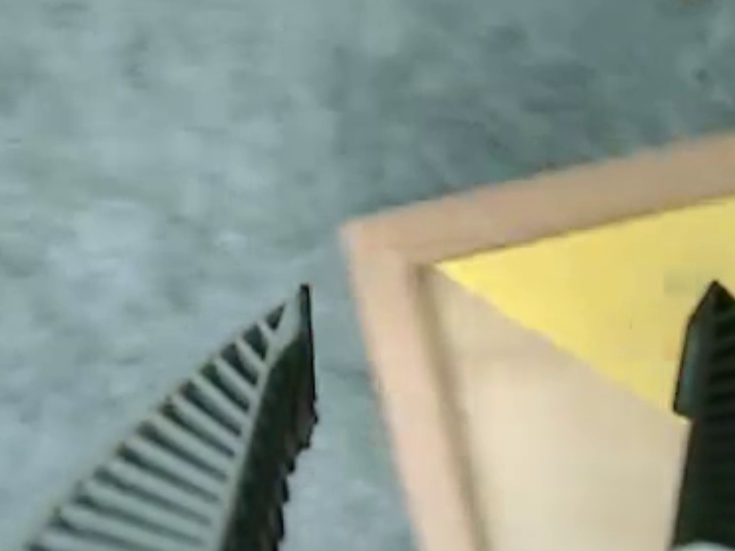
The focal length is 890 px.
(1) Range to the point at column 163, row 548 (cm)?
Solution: 8.6
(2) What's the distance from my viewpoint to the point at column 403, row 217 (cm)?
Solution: 15.9
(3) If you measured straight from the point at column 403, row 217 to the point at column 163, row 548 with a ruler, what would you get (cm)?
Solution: 8.6
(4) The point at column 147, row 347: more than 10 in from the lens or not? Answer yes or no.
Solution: no
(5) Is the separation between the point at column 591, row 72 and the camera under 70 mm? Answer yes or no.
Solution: no
